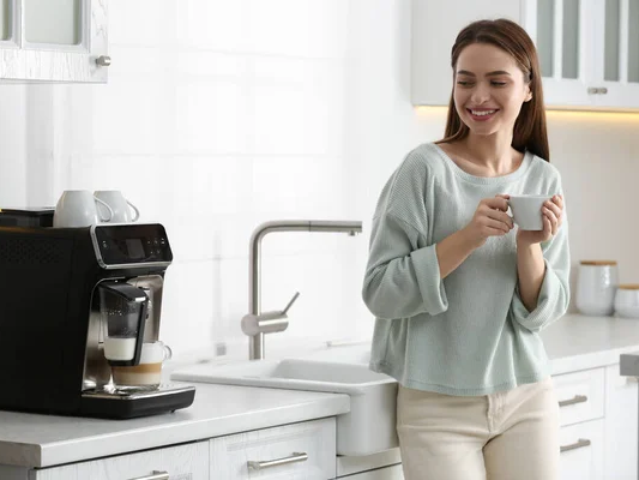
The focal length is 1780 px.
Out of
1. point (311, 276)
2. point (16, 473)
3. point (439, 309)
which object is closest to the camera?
point (16, 473)

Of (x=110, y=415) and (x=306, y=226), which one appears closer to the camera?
(x=110, y=415)

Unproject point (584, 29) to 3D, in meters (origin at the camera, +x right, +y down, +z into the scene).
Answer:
(0.79, -0.63, 5.34)

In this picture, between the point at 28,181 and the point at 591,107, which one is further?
the point at 591,107

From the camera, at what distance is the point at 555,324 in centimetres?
529

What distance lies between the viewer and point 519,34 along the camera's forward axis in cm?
330

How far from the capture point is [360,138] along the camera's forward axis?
4828 millimetres

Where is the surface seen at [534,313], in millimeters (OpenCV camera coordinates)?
(389, 134, 3229)

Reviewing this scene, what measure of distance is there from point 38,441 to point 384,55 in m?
2.48

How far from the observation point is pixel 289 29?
14.8 feet

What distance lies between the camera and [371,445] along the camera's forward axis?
335cm

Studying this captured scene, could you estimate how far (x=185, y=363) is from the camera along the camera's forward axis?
13.5 ft

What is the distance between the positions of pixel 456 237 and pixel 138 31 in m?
1.14

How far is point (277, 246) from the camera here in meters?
4.50

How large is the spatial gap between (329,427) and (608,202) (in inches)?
118

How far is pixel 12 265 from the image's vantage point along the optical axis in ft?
10.1

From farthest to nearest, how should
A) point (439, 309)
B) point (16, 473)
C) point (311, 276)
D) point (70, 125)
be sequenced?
point (311, 276), point (70, 125), point (439, 309), point (16, 473)

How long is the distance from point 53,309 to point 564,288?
982mm

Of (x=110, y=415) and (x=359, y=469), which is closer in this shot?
(x=110, y=415)

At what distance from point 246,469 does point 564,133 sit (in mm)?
2989

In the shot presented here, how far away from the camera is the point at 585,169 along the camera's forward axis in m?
6.00

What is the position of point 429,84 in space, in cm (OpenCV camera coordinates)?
(31, -44, 502)

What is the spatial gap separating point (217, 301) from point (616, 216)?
7.61 feet
